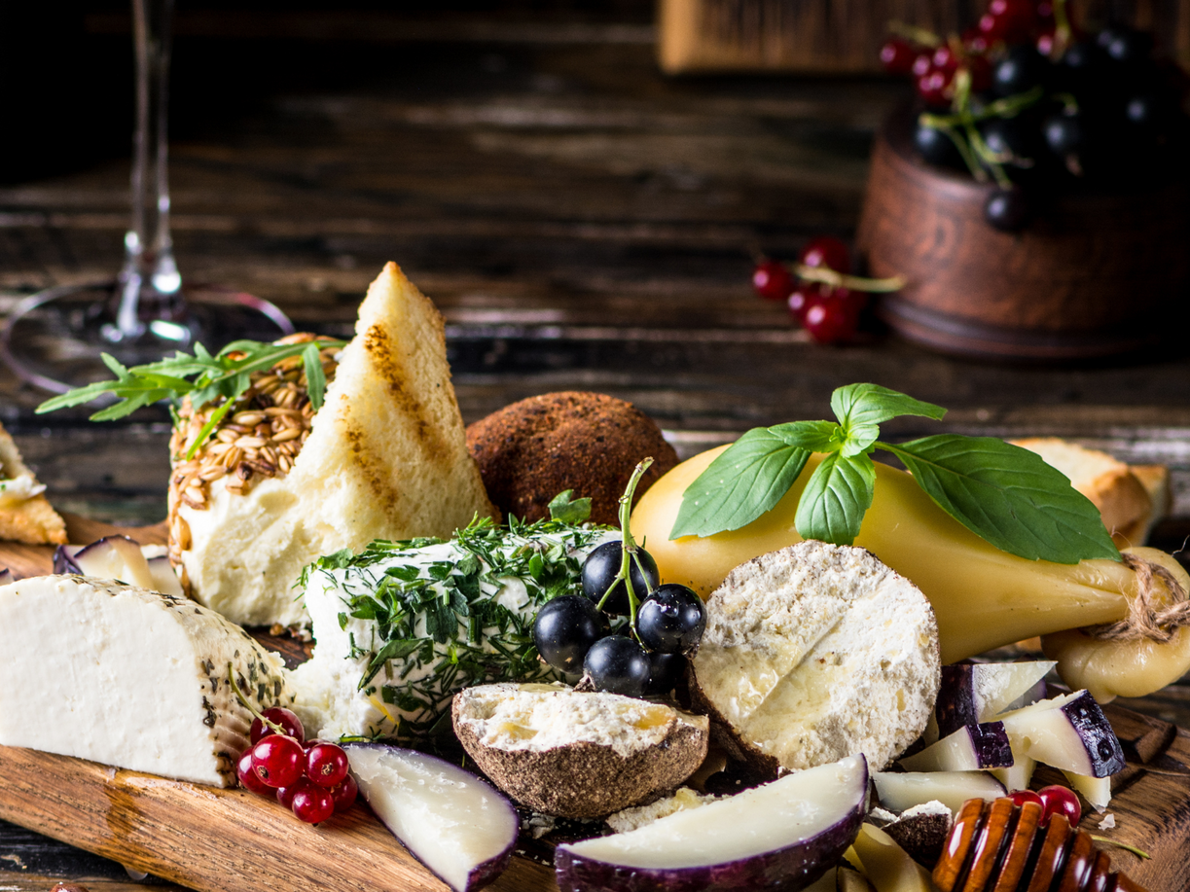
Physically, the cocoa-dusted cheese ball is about 4.6 centimetres in length.
